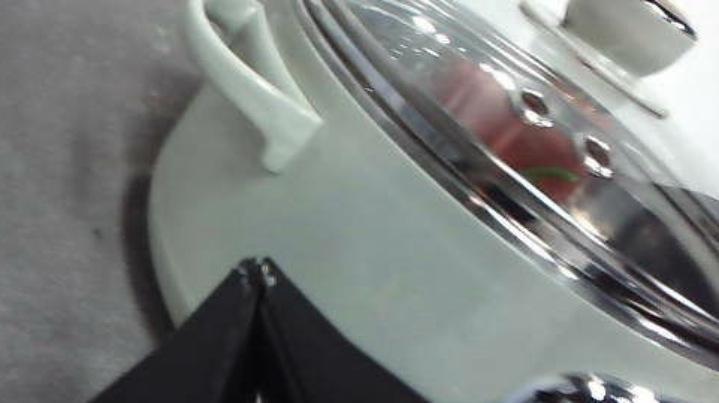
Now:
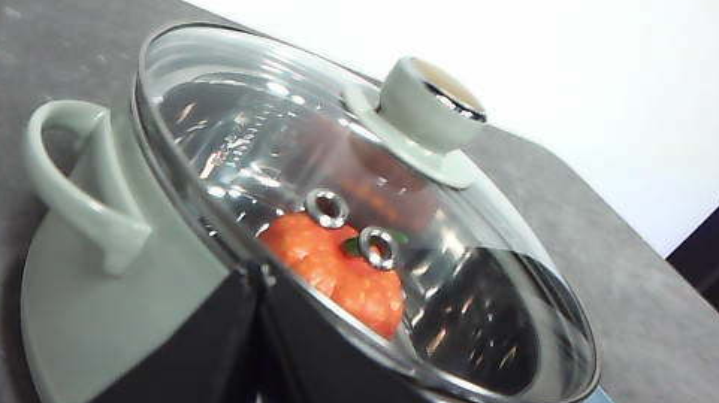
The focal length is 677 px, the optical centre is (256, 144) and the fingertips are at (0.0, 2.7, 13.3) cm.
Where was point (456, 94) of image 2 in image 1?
[666, 5]
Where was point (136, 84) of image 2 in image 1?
out of view
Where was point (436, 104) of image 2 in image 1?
[644, 11]
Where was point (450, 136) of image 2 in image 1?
[656, 52]
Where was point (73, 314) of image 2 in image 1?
[219, 216]
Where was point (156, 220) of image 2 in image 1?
[326, 109]
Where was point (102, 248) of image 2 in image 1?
[265, 135]
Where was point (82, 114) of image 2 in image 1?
[238, 5]
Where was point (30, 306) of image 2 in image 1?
[163, 211]
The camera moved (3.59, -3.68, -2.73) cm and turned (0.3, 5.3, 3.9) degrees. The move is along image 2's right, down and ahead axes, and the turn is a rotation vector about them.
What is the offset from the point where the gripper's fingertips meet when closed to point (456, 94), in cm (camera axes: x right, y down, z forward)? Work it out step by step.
Match in image 1: (666, 5)
Lens distortion: small
Corrected for the turn = (666, 5) rotated by (-0.3, -5.3, -3.9) degrees = (575, -9)
Parallax in x = 575 - 456 = 119 px
Pixels from centre = 575 - 256 = 319 px
Depth = (focal length · move right - pixels from centre · move ahead) / parallax = (677 · 3.59 - 319 · (-2.73)) / 119 = (2430.43 - (-870.87)) / 119 = 3301.3 / 119 = 27.7 cm
Right of the camera = (x - centre x) · depth / focal length = (456 - 256) · 27.7 / 677 = 8.2 cm
Down from the camera = (y - centre y) · depth / focal length = (94 - 144) · 27.7 / 677 = -2.0 cm
Offset = (right, down, depth) - fingertips = (8.2, -2.0, 27.7) - (0.0, 2.7, 13.3) = (8.2, -4.7, 14.4) cm
Between the fingers? no
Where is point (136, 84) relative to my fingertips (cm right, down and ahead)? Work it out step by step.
Match in image 1: out of view, so can't triangulate
Depth by eye ≈ 27.6 cm
Right of the camera = (x - centre x) · depth / focal length = (136 - 256) · 27.6 / 677 = -4.9 cm
Down from the camera = (y - centre y) · depth / focal length = (84 - 144) · 27.6 / 677 = -2.4 cm
Offset = (right, down, depth) - fingertips = (-4.9, -2.4, 27.6) - (0.0, 2.7, 13.3) = (-4.9, -5.1, 14.3) cm
Between the fingers? no
